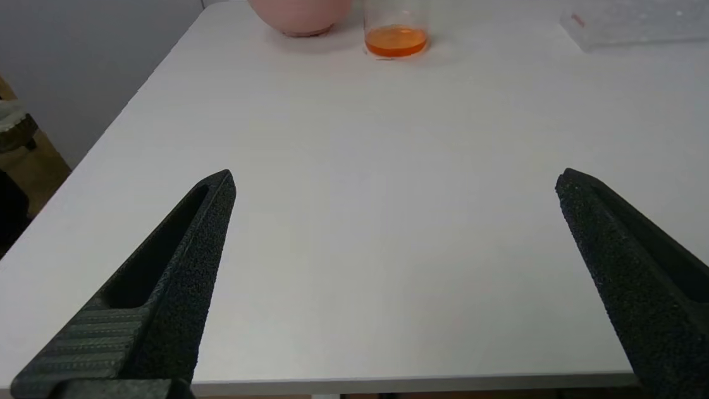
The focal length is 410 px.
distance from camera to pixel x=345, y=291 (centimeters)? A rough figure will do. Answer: about 25 cm
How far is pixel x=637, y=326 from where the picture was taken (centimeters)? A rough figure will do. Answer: about 8 cm
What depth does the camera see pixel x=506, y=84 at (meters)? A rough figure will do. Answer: about 0.39 m
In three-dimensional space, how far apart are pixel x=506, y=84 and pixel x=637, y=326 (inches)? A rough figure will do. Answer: about 14 in
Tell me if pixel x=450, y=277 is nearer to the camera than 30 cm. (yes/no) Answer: yes
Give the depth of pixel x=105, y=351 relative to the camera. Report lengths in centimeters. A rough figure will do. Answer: about 7 cm
